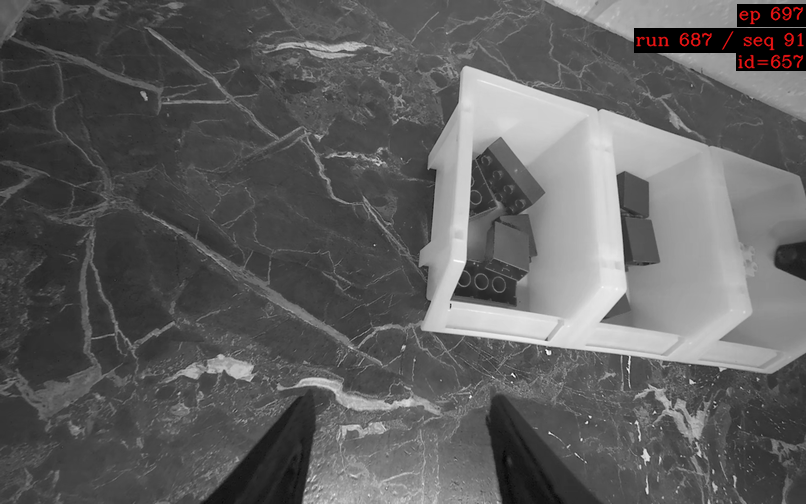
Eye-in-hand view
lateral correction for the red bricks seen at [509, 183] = Right
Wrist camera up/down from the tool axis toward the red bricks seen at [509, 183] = Up
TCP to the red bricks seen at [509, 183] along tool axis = 0.19 meters
